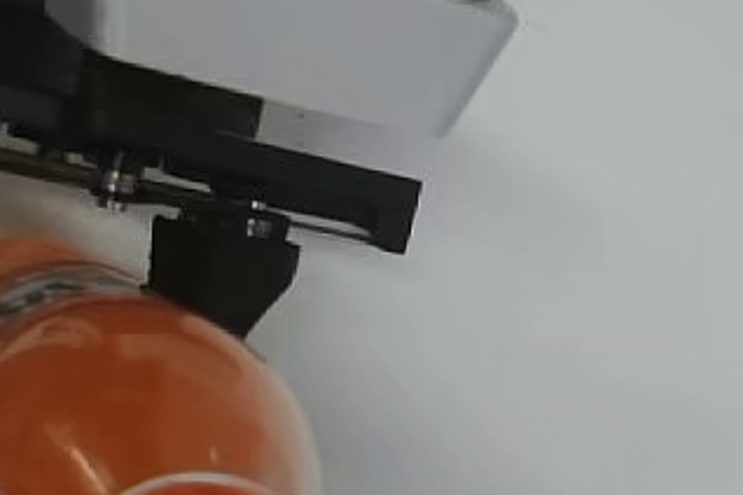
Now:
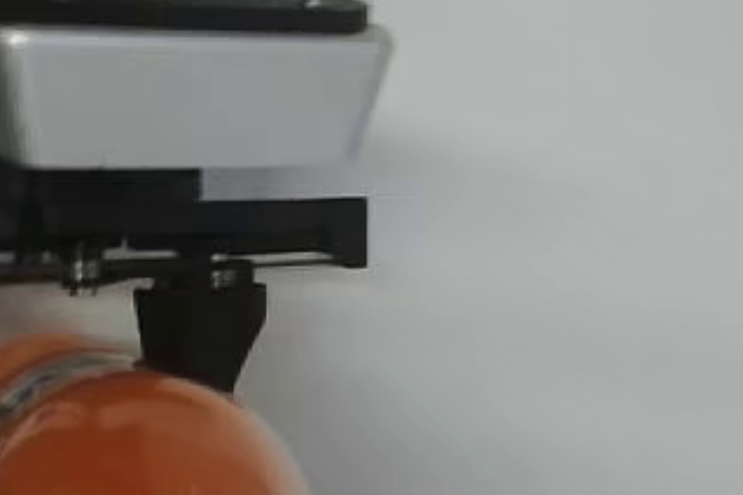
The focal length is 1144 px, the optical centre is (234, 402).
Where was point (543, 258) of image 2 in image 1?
[564, 286]
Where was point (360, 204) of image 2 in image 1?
[415, 187]
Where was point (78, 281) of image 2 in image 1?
[109, 192]
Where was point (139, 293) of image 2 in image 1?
[159, 220]
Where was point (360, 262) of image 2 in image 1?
[399, 247]
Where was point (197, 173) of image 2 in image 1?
[259, 109]
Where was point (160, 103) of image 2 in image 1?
[260, 21]
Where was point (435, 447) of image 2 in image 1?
[410, 450]
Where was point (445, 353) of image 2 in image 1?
[443, 358]
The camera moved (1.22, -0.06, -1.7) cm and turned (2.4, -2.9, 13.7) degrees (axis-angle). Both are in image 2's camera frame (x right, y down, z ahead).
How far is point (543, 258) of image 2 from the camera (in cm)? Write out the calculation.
Match in image 1: (564, 286)
Lens distortion: small
With the camera's turn undone = (564, 286) rotated by (-2.4, 2.9, -13.7) degrees = (594, 250)
Shift in x = 594 - 543 = 51 px
Pixels from centre = 594 - 234 = 360 px
Depth = (focal length * move right - pixels from centre * move ahead) / shift = (1144 * 1.22 - 360 * (-1.7)) / 51 = (1395.68 - (-612)) / 51 = 2007.68 / 51 = 39.4 cm
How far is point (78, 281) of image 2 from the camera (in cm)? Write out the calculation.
Match in image 1: (109, 192)
Lens distortion: small
With the camera's turn undone = (109, 192) rotated by (-2.4, 2.9, -13.7) degrees = (127, 270)
Shift in x = 127 - 78 = 49 px
Pixels from centre = 127 - 234 = -107 px
Depth = (focal length * move right - pixels from centre * move ahead) / shift = (1144 * 1.22 - (-107) * (-1.7)) / 49 = (1395.68 - 181.9) / 49 = 1213.78 / 49 = 24.8 cm
